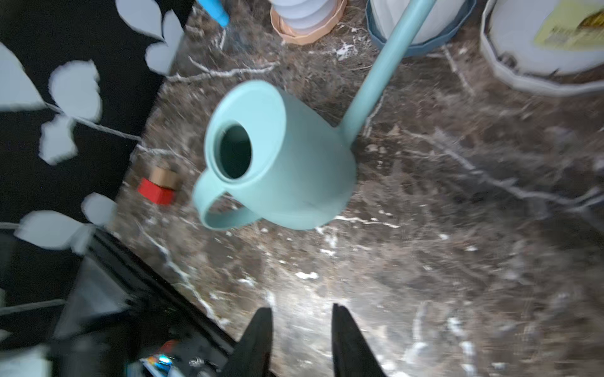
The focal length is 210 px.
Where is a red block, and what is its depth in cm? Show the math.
Pixel: (160, 195)
Opposite edges: (139, 186), (171, 200)
Span in pixels = sqrt((171 - 139)^2 + (200 - 186)^2) = 35 px
True span: about 6.9 cm
Distance = focal length * true span / span in pixels = 210 * 6.9 / 35 = 41.4 cm
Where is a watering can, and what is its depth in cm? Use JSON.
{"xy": [280, 159], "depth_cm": 16.0}
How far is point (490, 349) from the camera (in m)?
0.226
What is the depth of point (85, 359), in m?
0.250
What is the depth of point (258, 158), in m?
0.165
